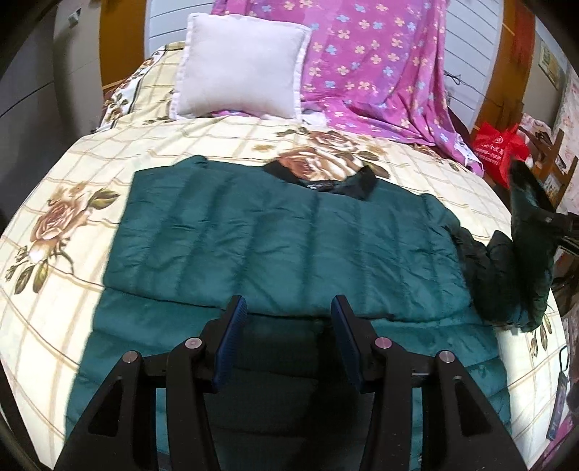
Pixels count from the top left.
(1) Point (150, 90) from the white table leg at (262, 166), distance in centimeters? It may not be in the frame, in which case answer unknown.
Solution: unknown
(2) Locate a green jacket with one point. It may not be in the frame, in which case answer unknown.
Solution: (275, 239)
